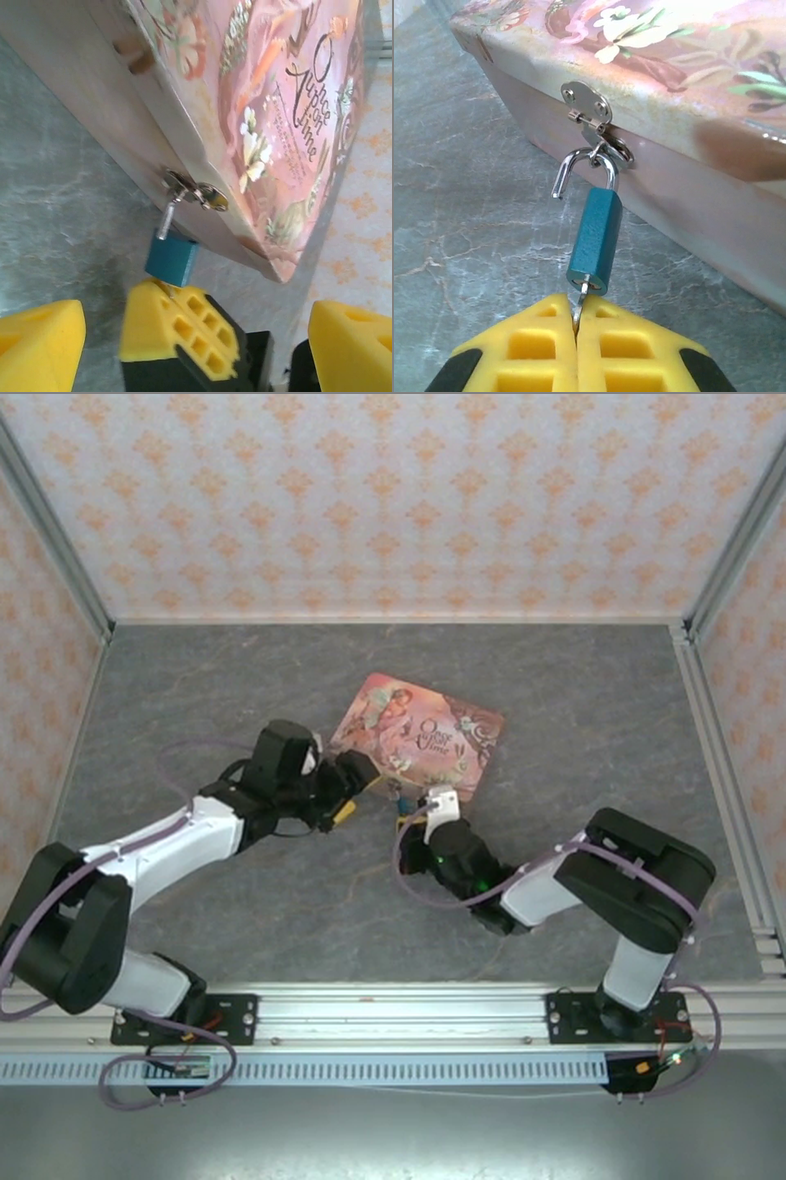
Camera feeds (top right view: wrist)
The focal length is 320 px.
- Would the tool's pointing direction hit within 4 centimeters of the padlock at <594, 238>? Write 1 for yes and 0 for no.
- 1
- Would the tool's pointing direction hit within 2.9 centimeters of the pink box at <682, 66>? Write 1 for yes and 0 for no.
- 0
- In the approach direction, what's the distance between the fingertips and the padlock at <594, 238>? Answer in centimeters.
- 0.5 centimeters
